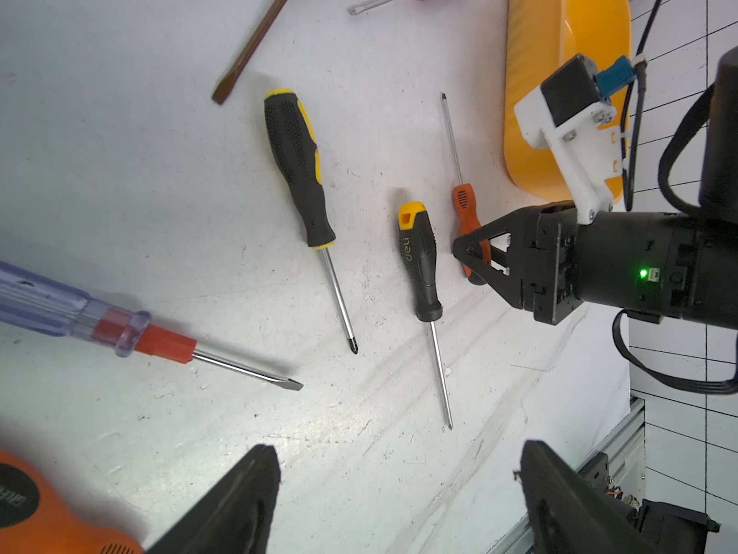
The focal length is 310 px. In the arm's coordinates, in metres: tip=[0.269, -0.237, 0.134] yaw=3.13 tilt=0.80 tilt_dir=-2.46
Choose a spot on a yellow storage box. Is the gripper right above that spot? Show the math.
Yellow storage box: at (537, 56)
Where the gripper would land: (271, 371)
Gap right in the image ≈ 0.222 m
Gap up in the image ≈ 0.241 m
Image right, in the arm's axes = (cos(yaw), sin(yaw)) = (cos(3.13), sin(3.13)) = (-1.000, 0.012)
Image up, in the arm's axes = (-sin(yaw), cos(yaw)) = (-0.012, -1.000)
Move = gap right × image right + gap up × image up = 0.222 × (-1.000, 0.012) + 0.241 × (-0.012, -1.000) = (-0.225, -0.238) m
Goal = tip + move = (0.269, -0.237) + (-0.225, -0.238) = (0.044, -0.475) m
Distance to move = √((-0.225)² + (-0.238)²) = 0.328 m
Lined up (within 0.02 m)? 0.328 ≥ 0.02, so no
